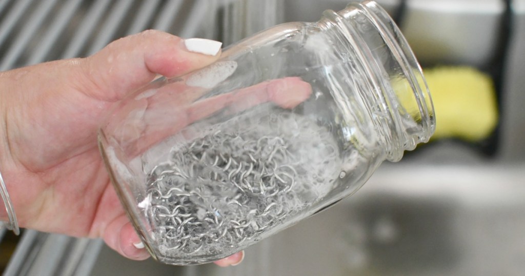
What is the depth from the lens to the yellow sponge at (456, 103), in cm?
75.9
